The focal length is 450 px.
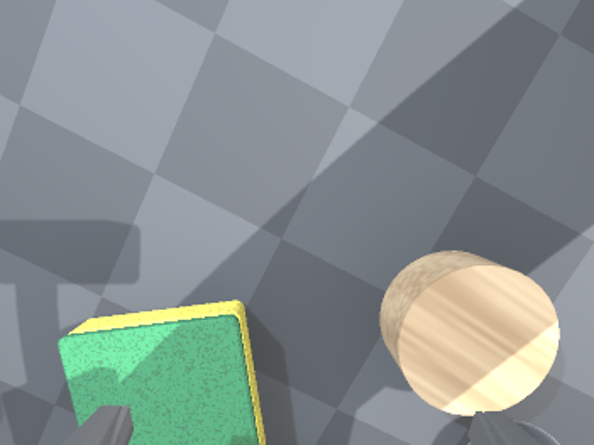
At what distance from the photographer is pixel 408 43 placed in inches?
7.07

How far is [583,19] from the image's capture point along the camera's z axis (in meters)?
0.181

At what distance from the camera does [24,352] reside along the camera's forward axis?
18.6cm

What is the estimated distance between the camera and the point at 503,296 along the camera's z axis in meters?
0.155

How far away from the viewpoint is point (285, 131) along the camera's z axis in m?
0.181

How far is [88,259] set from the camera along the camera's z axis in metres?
0.183

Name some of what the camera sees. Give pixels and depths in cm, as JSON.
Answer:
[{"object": "cylinder", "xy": [469, 332], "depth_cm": 15.6}, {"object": "sponge", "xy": [180, 434], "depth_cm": 16.4}]

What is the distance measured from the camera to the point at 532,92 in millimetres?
182

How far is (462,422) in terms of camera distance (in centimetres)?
19.4
